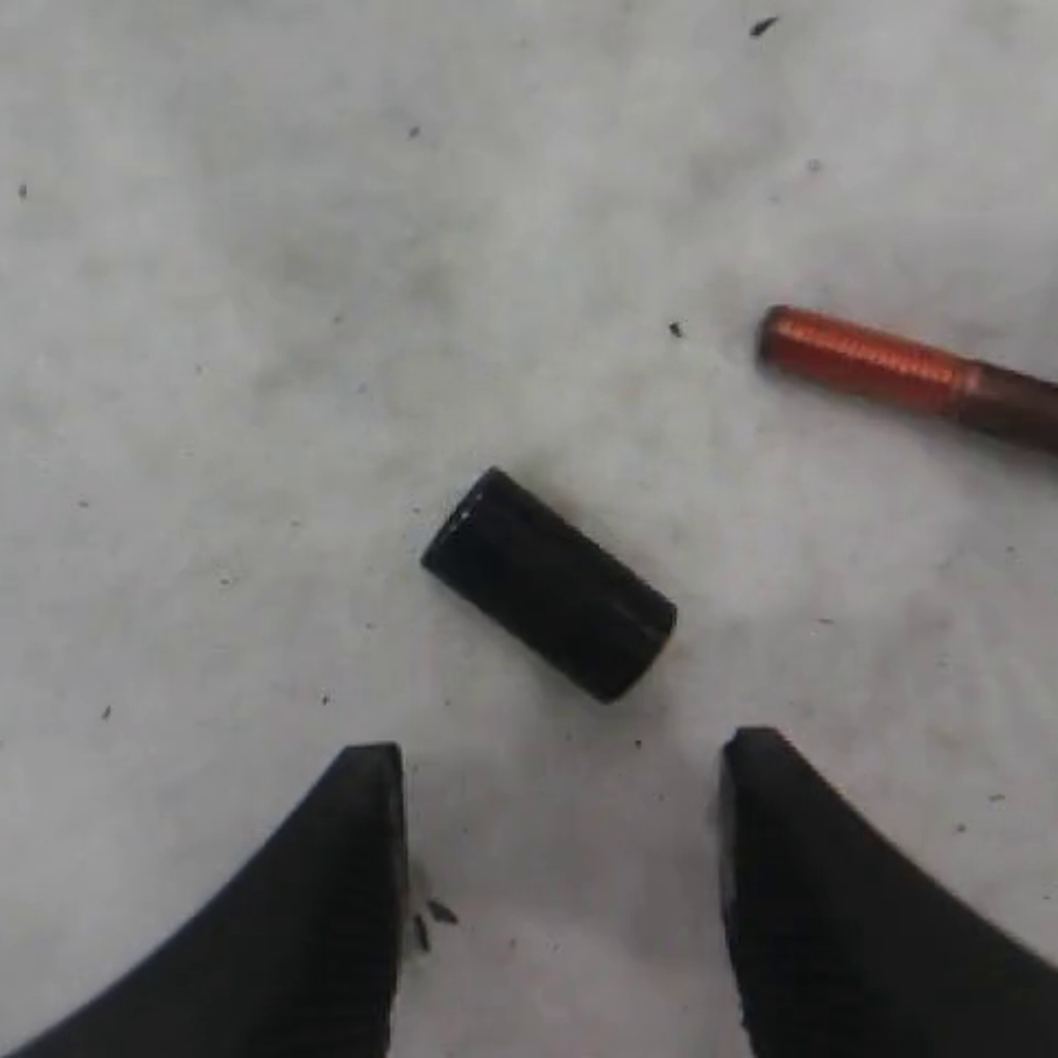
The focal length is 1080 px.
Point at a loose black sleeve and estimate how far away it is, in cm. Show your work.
Location: (547, 583)
Endpoints: (454, 512), (652, 664)
Size in pixels = sqrt((652 - 454)^2 + (664 - 512)^2) = 250 px
True size ≈ 3.4 cm
Depth = focal length * true size / size in pixels = 1080 * 3.4 / 250 = 14.7 cm
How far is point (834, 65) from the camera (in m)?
0.145
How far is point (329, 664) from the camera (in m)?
0.158
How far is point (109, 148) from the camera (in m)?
0.145
